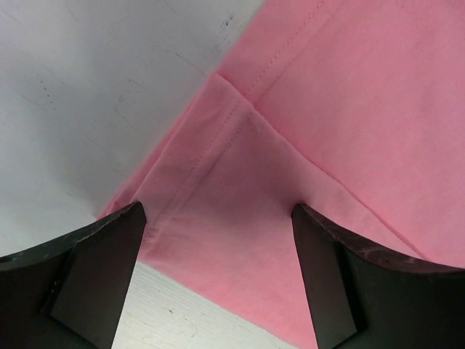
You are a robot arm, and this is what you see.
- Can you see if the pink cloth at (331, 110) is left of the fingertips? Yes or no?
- no
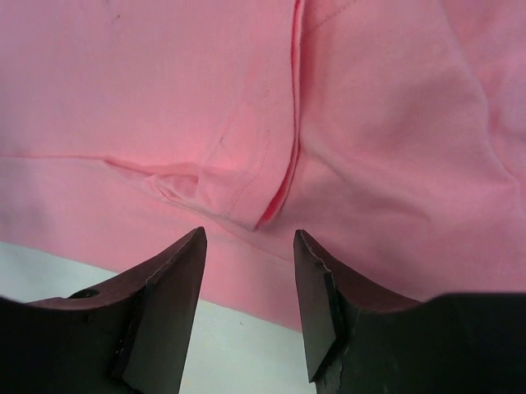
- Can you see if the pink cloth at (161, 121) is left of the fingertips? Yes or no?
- yes
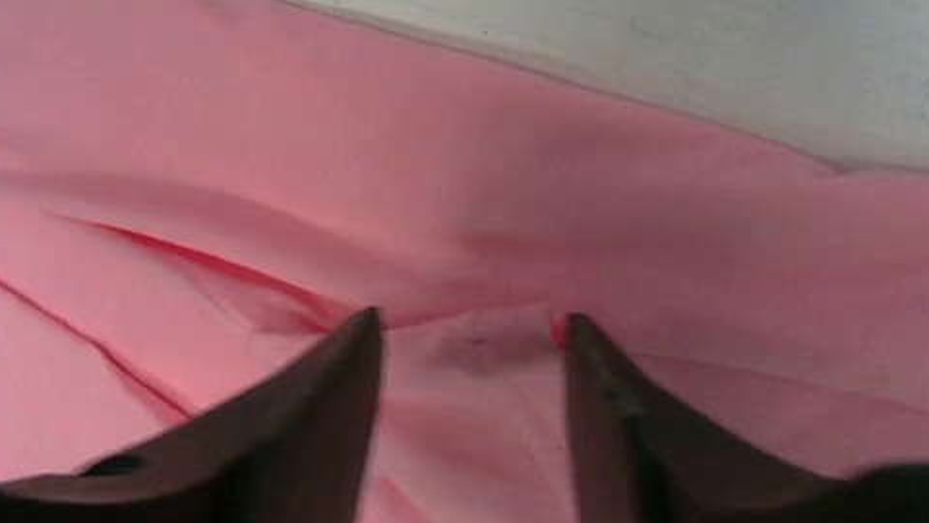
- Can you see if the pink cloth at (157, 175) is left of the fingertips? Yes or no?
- yes
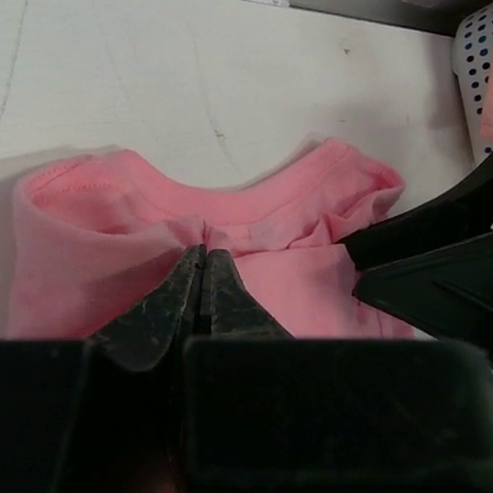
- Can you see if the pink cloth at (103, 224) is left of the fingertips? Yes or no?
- yes
